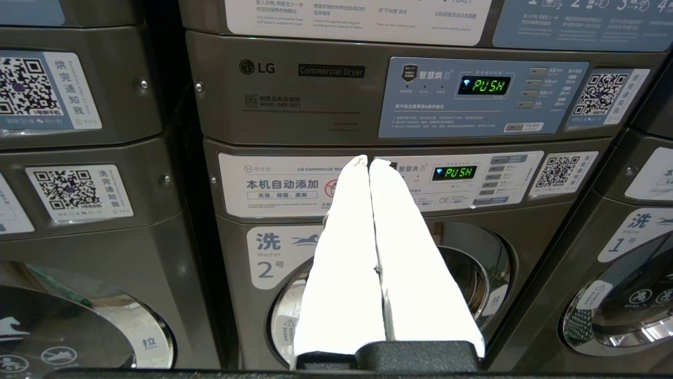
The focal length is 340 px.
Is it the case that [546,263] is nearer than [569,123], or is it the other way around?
[569,123]

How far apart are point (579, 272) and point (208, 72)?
0.838 m

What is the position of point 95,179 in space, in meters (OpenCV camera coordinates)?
(-0.309, -0.017, 0.442)

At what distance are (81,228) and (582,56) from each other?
717 millimetres

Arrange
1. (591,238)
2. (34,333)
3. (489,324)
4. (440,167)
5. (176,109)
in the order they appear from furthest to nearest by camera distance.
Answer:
(489,324) > (591,238) > (34,333) > (440,167) > (176,109)

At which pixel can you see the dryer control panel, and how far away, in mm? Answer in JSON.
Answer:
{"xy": [483, 97], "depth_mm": 447}

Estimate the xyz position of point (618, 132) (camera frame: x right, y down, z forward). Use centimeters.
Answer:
(46.1, -9.8, 55.0)

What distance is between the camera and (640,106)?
0.569 meters

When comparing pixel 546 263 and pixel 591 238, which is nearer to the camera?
pixel 591 238

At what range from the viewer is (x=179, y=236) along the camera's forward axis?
55.4cm

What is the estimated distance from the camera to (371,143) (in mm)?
461

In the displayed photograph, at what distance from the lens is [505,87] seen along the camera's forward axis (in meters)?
0.443

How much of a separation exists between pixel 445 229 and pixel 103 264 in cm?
56.2

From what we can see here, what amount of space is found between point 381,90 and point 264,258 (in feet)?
1.077

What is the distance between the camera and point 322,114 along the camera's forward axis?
42.5cm

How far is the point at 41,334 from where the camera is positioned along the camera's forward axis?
61.1cm

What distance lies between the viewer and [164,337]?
67.3 cm

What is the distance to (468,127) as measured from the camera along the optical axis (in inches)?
18.52
